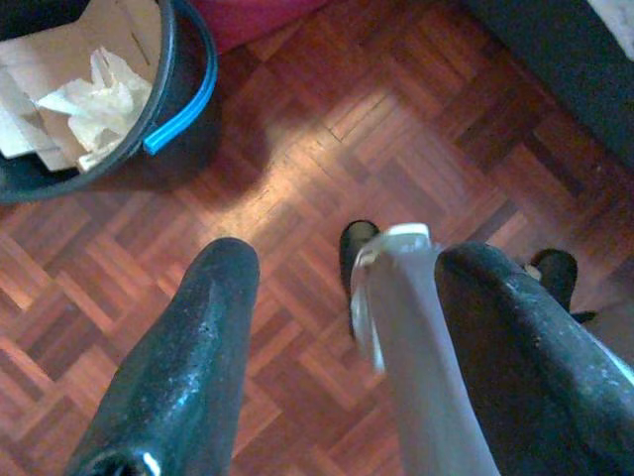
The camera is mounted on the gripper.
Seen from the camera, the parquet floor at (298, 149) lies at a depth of 62.2 centimeters.
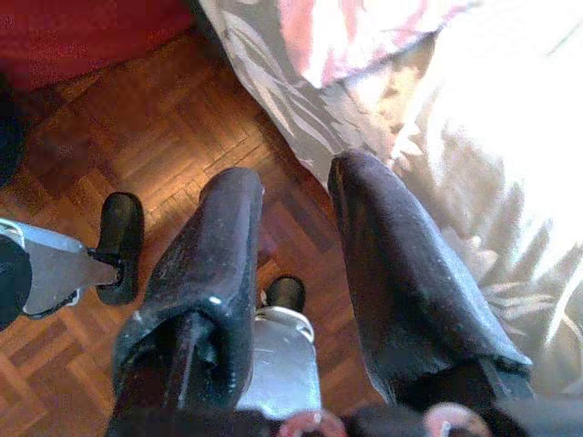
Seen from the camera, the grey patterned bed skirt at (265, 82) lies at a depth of 38.1 centimeters.
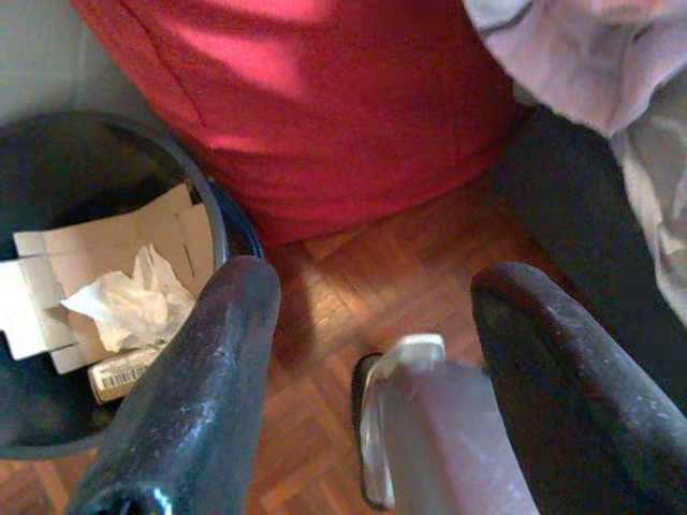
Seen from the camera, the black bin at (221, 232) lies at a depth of 35.5 centimeters.
